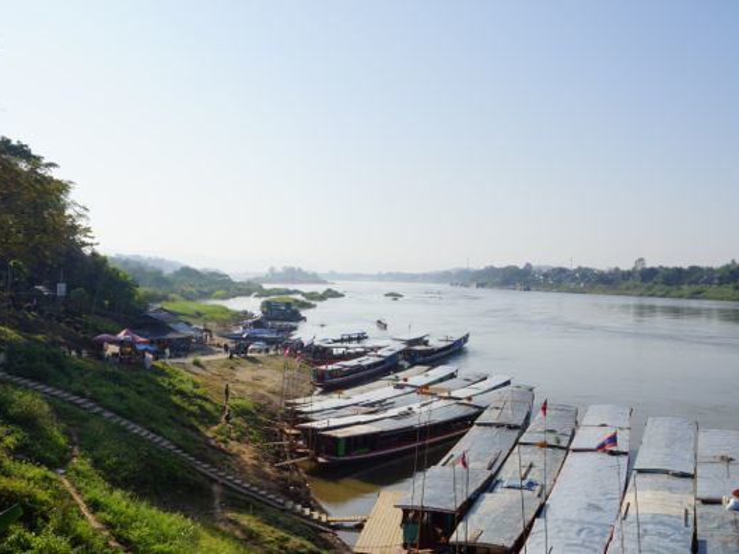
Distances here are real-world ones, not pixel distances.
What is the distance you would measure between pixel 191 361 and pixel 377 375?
16.6 meters

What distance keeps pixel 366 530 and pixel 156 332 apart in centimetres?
3601

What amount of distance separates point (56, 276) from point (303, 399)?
25.8m

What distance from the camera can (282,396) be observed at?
43.2m

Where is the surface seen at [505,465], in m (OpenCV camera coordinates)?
(5.45, 7.50, 24.16)

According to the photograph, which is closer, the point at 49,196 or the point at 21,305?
the point at 49,196

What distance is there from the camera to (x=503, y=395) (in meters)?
37.4

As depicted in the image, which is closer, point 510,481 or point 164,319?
point 510,481

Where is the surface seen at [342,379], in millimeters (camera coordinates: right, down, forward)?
(-2212, 8473, 50553)

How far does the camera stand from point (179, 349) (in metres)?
51.0

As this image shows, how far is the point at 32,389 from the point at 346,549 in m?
13.3

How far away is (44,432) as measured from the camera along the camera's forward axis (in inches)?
740

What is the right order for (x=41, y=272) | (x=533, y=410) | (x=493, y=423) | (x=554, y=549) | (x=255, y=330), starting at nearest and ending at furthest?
(x=554, y=549) → (x=493, y=423) → (x=533, y=410) → (x=41, y=272) → (x=255, y=330)

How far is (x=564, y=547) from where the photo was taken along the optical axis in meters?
16.8

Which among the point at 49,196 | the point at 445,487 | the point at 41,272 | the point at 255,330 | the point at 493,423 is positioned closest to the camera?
the point at 445,487

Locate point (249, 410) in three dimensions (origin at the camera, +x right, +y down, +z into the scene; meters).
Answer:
(-6.82, 7.65, 35.37)

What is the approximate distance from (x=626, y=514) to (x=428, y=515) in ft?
20.4

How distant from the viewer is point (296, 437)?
32.6m

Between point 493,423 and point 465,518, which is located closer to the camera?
point 465,518

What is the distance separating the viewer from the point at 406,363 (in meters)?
63.5

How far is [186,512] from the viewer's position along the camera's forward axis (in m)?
18.8

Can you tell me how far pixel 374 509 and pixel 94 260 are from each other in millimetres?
41284

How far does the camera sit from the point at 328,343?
65694 mm
